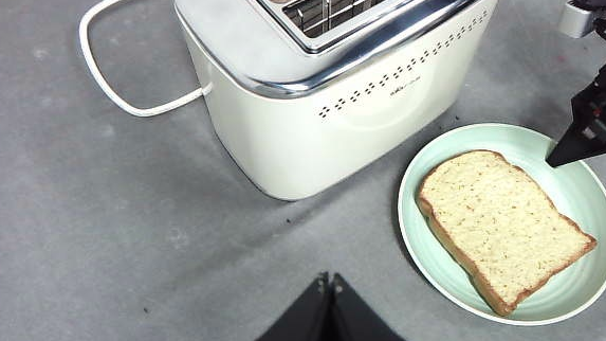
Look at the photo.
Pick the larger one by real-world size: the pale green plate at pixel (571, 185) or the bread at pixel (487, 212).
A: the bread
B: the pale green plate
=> B
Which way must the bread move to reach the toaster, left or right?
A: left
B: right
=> A
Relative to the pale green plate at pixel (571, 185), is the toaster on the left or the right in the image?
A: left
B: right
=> A
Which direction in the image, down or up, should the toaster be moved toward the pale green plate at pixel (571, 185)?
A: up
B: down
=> B
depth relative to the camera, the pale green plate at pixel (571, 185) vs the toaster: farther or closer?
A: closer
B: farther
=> B
